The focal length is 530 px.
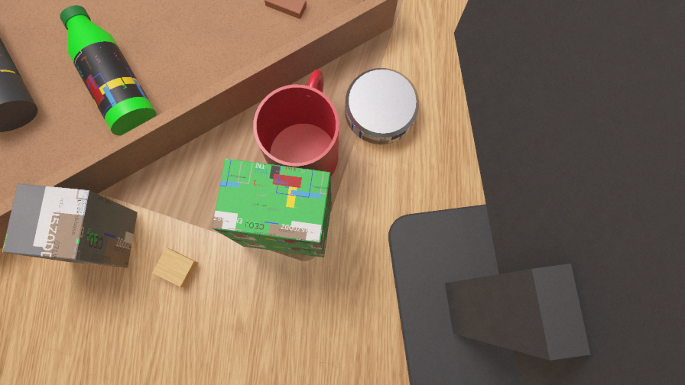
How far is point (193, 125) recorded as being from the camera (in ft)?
1.973

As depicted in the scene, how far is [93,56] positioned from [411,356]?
0.481 meters

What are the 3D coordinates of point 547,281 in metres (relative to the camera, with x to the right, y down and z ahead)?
(0.126, 0.055, 0.330)

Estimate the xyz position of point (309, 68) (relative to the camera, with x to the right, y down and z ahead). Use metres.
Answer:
(-0.040, -0.148, 0.638)

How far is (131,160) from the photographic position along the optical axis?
0.593 metres

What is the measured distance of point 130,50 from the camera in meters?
0.653

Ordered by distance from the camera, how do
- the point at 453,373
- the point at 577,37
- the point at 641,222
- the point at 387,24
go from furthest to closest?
the point at 387,24
the point at 453,373
the point at 577,37
the point at 641,222

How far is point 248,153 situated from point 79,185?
0.607 feet

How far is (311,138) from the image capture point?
0.632 meters

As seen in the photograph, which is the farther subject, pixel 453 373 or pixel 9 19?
pixel 9 19

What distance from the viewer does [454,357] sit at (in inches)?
22.83

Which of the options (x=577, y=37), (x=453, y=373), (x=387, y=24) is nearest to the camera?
(x=577, y=37)

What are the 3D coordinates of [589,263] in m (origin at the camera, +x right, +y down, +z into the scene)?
(0.144, 0.041, 0.312)

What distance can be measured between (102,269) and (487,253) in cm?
43.6

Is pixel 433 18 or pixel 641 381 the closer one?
pixel 641 381

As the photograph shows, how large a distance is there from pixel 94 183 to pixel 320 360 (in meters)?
0.318

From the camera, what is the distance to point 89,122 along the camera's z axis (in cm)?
63.4

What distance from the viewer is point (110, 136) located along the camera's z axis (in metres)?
0.630

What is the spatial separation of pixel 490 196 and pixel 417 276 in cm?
15.6

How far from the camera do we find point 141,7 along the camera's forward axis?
664mm

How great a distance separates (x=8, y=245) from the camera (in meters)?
0.484

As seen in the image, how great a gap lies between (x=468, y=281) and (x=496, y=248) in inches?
1.58
